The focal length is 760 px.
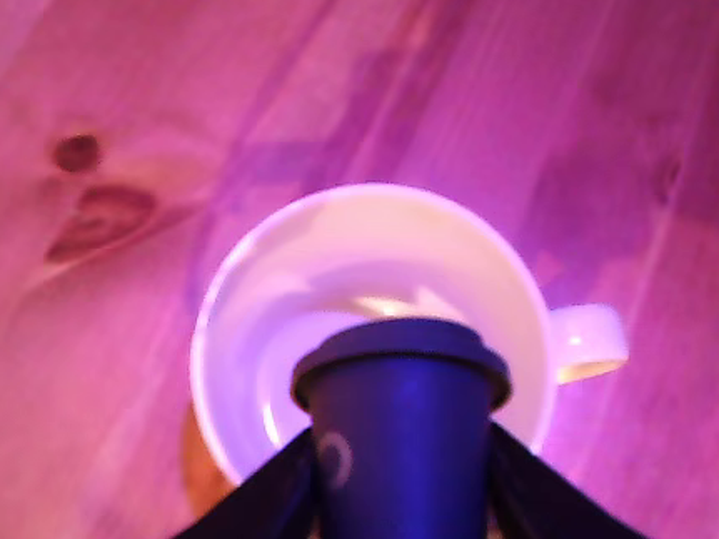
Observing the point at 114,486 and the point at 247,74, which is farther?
the point at 247,74

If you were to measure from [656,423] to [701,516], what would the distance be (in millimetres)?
32

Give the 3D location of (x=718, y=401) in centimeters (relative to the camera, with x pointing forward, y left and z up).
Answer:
(25.6, -12.1, -4.4)

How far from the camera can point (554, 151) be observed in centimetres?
27.9

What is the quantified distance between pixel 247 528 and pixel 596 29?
0.260 m

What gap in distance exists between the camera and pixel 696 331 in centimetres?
26.2

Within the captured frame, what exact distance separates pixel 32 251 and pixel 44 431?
59 millimetres

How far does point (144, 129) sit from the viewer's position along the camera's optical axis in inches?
10.48

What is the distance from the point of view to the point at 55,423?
23.4cm

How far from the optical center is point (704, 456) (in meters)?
0.250

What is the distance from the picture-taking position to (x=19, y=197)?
0.255 metres

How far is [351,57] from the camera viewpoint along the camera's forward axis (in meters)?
0.283

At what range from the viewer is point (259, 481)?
0.360 ft

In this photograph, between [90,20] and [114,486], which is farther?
[90,20]

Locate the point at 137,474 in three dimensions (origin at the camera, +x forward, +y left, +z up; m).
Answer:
(0.232, 0.068, -0.063)

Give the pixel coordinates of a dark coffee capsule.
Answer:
[404, 486]

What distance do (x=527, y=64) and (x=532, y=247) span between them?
0.243ft
